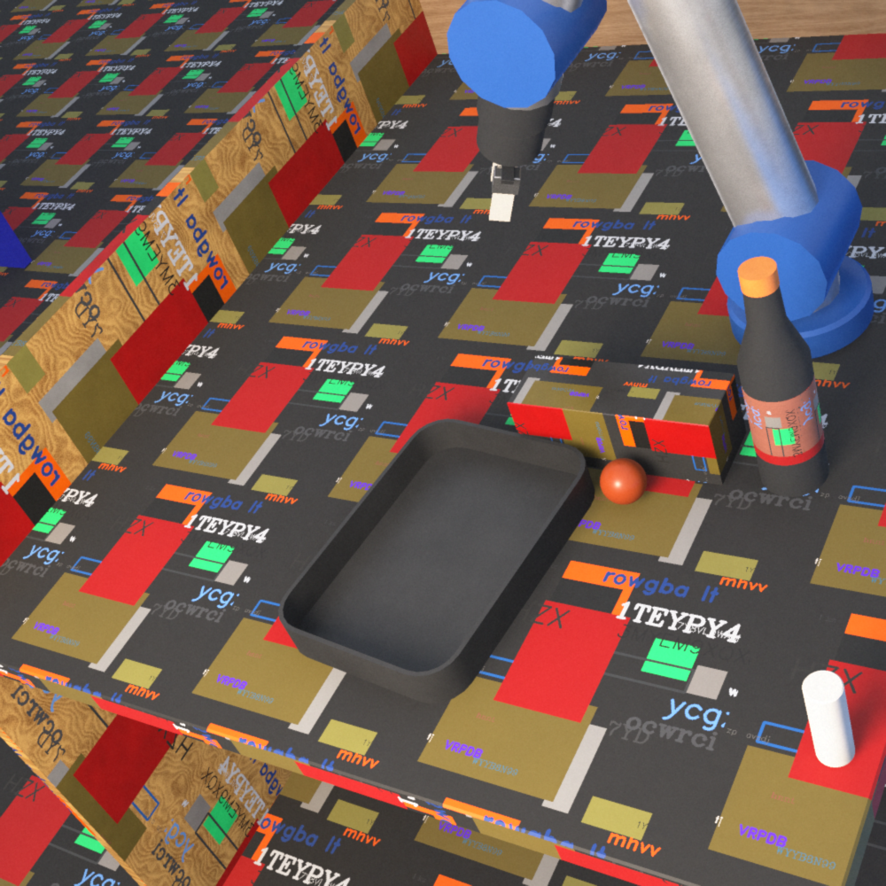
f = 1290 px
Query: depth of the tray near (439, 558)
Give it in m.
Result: 1.21 meters
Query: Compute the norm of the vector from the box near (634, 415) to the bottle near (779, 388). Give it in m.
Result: 0.15 meters
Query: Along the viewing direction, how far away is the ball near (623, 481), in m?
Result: 1.16 meters
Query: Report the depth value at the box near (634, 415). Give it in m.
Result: 1.16 meters
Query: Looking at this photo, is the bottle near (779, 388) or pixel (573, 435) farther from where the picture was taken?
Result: pixel (573, 435)
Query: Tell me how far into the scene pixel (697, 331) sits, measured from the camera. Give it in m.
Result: 1.34 meters
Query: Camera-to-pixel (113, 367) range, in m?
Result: 1.52 meters
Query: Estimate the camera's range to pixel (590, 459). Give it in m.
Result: 1.23 meters
